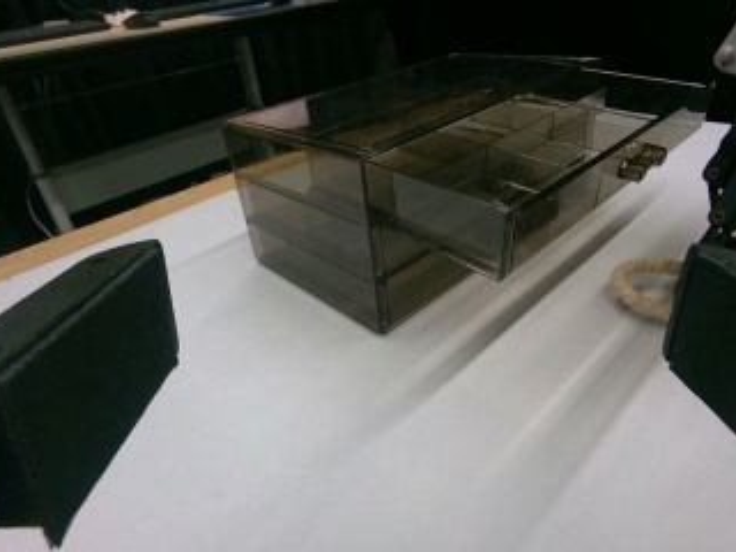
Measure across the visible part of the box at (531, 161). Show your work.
Physical size ≈ 29.9 cm
Opposite edges: (251, 241), (705, 112)
Size in the image = √((705 - 251)² + (241 - 112)²) = 472 px
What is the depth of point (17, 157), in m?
1.491
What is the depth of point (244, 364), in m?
0.273
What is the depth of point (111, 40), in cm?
109.4
